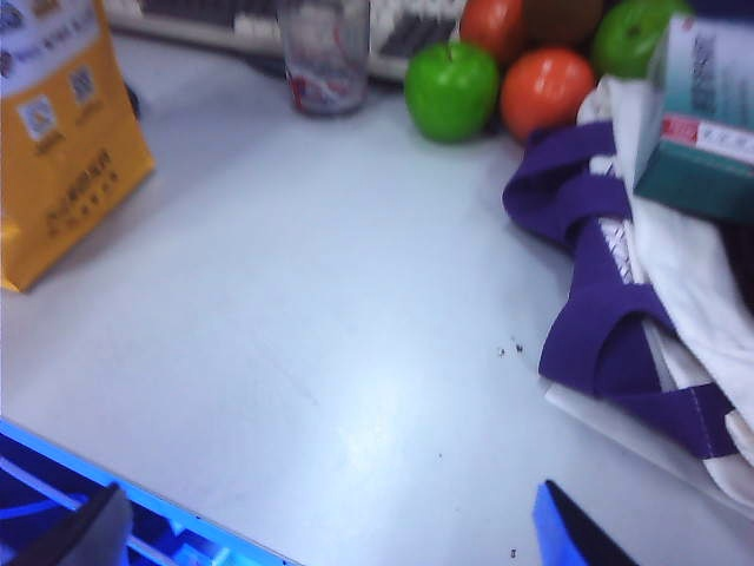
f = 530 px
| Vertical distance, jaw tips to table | 6 inches |
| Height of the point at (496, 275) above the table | 0 inches |
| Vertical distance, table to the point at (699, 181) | 3 inches |
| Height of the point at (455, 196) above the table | 0 inches |
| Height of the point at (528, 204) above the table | 1 inch |
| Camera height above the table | 10 inches |
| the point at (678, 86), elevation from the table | 4 inches |
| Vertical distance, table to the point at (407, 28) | 2 inches |
